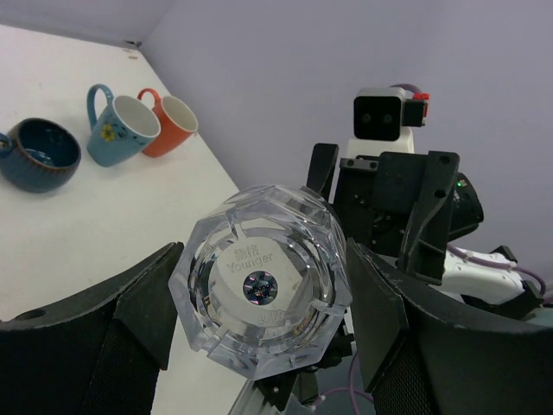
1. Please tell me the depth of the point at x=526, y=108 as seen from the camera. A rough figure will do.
about 65 cm
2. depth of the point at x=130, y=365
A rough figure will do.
about 9 cm
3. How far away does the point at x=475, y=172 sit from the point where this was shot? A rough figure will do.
about 71 cm
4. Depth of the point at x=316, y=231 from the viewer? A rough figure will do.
about 13 cm
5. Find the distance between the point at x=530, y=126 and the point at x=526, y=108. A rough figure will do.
about 4 cm
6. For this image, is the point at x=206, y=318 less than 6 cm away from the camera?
nope
